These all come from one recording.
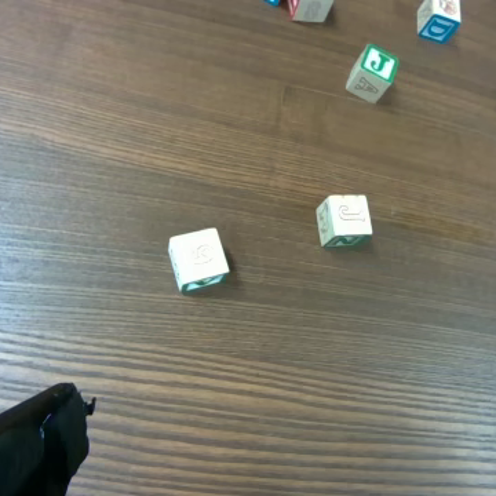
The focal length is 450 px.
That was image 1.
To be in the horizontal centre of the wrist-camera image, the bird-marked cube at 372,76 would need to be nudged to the left.
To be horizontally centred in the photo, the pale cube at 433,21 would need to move left.
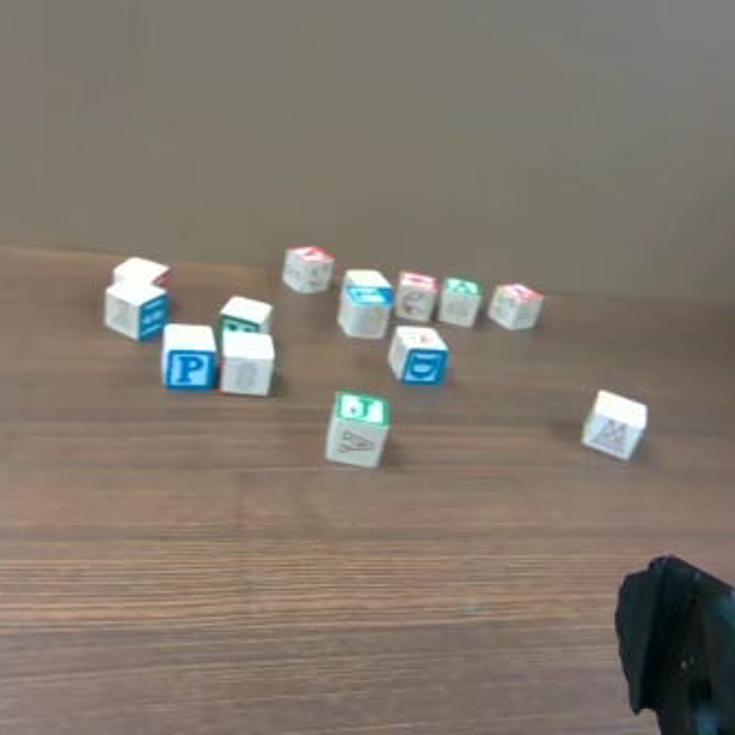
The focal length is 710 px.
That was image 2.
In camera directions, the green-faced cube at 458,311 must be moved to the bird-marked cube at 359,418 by 98 mm to the left, 69 mm down and 197 mm back.
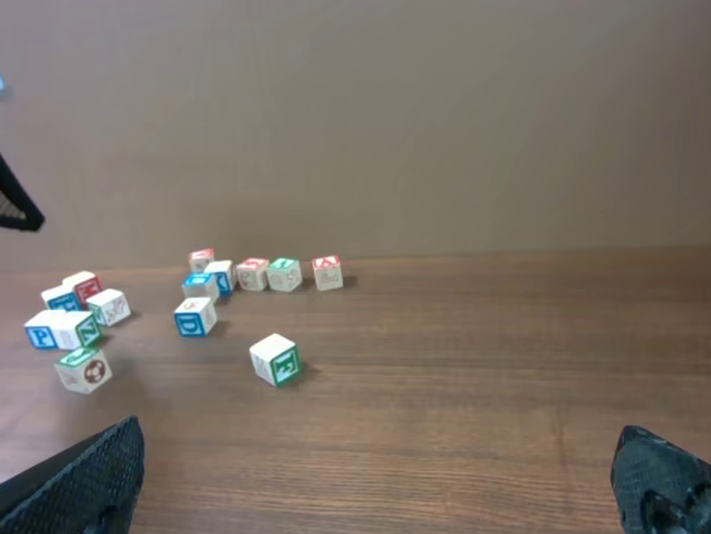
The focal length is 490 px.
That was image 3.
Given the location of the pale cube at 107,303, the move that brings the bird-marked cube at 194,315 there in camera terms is 116 mm to the left, 9 mm up and 44 mm forward.
